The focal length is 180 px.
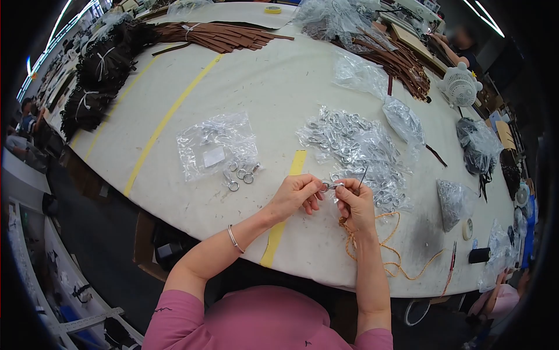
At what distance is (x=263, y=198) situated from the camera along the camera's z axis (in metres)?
0.362

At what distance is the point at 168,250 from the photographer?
0.590 metres

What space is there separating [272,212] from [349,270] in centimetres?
21.9

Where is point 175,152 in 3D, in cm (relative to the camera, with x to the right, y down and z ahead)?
(-24.2, -6.0, 37.6)

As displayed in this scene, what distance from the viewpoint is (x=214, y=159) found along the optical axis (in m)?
0.373

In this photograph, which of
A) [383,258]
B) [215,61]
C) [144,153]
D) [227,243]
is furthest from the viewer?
[215,61]

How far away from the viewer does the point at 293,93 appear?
44.9cm

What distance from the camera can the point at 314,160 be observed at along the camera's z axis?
39.4 cm

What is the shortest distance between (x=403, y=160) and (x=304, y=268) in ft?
1.269

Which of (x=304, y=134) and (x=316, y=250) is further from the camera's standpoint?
(x=304, y=134)

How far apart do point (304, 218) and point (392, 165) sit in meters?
0.276

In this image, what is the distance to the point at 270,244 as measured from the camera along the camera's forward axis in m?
0.335

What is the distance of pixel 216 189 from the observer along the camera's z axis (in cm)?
35.8

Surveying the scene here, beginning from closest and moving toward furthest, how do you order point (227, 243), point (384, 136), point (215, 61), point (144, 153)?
point (227, 243)
point (144, 153)
point (384, 136)
point (215, 61)

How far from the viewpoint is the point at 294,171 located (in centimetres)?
38.5

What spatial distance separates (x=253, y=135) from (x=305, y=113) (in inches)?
6.00

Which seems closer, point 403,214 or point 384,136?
point 403,214

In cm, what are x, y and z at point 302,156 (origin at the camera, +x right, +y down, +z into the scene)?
(5.6, -4.8, 39.4)

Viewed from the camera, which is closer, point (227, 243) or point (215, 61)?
point (227, 243)

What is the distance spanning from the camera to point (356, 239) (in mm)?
303

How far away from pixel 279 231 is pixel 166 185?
27.0 centimetres

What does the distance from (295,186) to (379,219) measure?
23.2 centimetres

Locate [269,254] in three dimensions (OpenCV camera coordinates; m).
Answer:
(-0.014, 0.150, 0.327)
